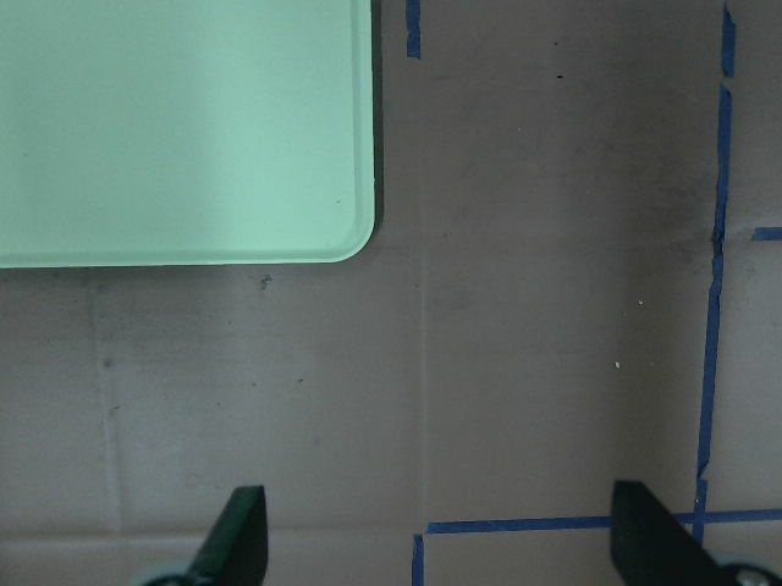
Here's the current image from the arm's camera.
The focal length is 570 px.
(1) Tell me the gap between the fingertips and the rectangular mint-green tray at [177, 131]. I need it in centimetres. Leave out the unit.
Solution: 35.4
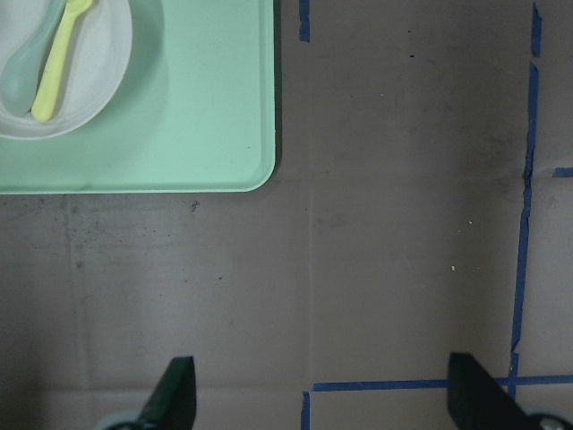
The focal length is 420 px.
(2) Tell me the gap between the fingertips and the rectangular mint-green tray at [185, 125]. I need it in centimetres. Leave out the unit.
Solution: 32.3
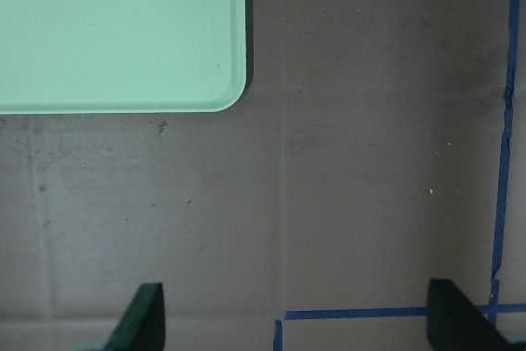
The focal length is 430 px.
(3) Tell me the gap between the fingertips and the rectangular mint-green tray at [96, 11]. I need it in centimetres. Leave out the unit.
Solution: 35.5
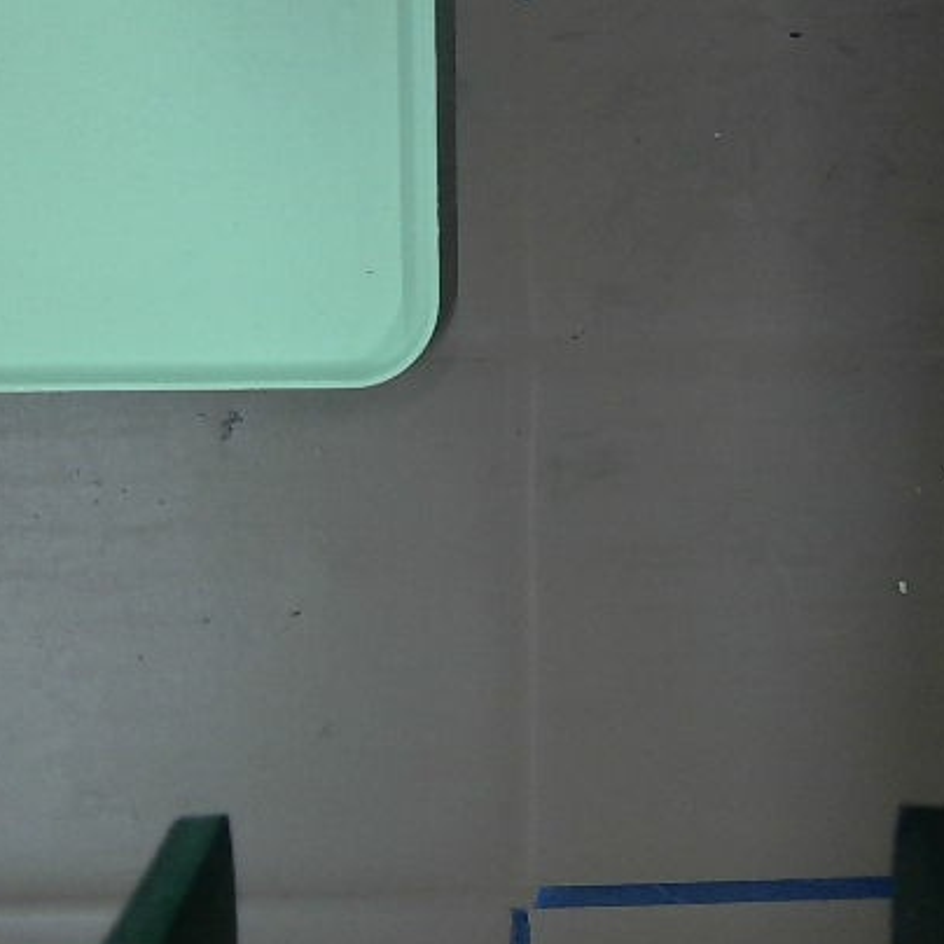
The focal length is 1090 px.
(4) Tell me the gap between the fingertips and the rectangular mint-green tray at [64, 136]. I need it in centimetres. Leave out the unit.
Solution: 35.5
